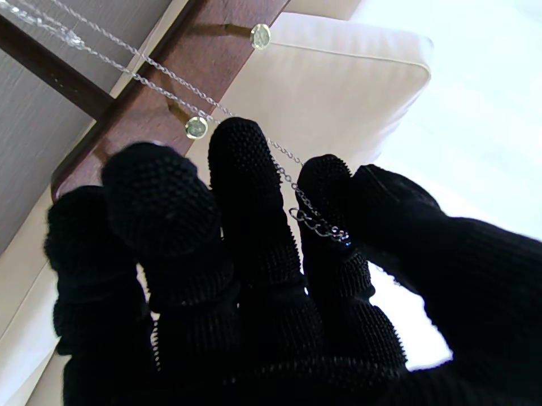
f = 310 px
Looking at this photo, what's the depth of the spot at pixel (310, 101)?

31.4 centimetres

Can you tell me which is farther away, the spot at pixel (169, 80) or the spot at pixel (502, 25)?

The spot at pixel (502, 25)

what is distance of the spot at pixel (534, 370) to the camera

5.1 centimetres

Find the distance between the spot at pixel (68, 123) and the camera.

32.6 centimetres

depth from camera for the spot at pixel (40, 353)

31.7 centimetres

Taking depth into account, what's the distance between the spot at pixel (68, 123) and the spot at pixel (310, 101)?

26.0 centimetres

